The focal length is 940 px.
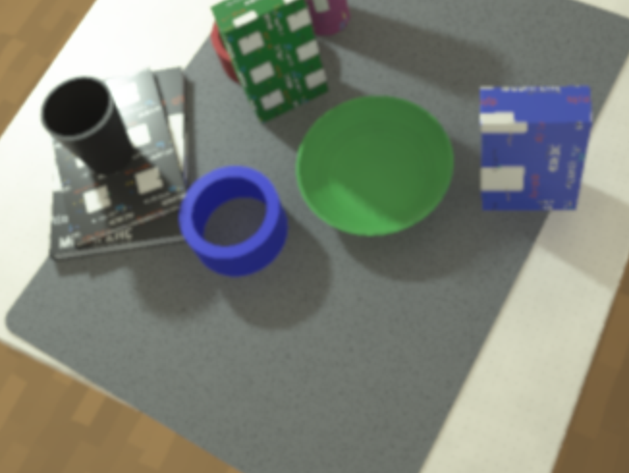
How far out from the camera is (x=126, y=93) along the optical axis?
1.028 meters

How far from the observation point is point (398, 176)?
0.959 metres

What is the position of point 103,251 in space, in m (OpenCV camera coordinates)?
(-0.217, 0.015, 0.981)

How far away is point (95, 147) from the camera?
92.4 cm

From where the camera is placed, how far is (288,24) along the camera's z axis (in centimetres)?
89.2

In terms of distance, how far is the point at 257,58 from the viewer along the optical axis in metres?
0.916

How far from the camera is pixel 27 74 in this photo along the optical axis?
6.177 ft

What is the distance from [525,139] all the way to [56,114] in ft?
1.518

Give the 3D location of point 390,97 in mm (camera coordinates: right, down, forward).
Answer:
(79, -143, 964)

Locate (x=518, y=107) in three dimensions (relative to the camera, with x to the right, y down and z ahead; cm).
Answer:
(17.1, -10.8, 78.2)

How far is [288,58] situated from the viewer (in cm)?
93.7

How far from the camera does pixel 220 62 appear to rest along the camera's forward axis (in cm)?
102.9

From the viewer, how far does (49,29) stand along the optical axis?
6.306ft

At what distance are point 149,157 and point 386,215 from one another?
25.7 centimetres
